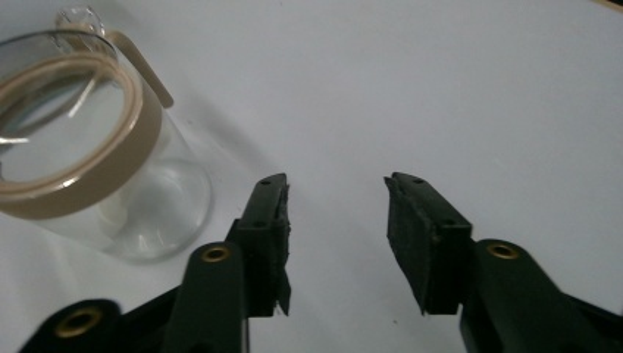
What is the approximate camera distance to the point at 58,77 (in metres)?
0.149

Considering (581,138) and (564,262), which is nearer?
(564,262)

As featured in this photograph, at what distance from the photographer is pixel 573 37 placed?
0.269 m

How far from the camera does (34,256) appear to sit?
0.201 m

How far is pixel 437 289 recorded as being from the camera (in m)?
0.073

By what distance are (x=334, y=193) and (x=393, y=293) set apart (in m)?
0.070

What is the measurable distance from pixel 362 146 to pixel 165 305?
181 mm

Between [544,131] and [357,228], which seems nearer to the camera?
[357,228]

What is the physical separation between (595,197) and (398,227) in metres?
0.186

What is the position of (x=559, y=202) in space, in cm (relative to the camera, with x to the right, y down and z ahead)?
(15.5, 1.6, 19.8)

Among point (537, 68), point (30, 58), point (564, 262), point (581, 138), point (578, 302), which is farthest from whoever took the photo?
point (537, 68)

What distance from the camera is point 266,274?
74 millimetres

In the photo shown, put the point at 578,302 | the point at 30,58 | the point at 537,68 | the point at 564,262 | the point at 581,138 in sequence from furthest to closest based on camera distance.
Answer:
the point at 537,68 → the point at 581,138 → the point at 564,262 → the point at 30,58 → the point at 578,302

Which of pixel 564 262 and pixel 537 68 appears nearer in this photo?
pixel 564 262

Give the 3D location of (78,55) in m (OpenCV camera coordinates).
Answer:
(-0.110, -0.057, 0.150)

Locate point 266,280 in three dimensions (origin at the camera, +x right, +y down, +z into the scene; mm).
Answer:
(-10, 24, 74)

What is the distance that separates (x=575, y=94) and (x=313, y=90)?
0.198 metres

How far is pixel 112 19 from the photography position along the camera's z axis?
0.320 metres

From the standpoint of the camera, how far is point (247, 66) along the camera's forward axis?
0.273 metres

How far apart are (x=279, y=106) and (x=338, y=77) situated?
0.180 ft

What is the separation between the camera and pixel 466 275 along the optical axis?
7.1 centimetres

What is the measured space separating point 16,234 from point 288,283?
18.5 cm

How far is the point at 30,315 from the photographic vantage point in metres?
0.184
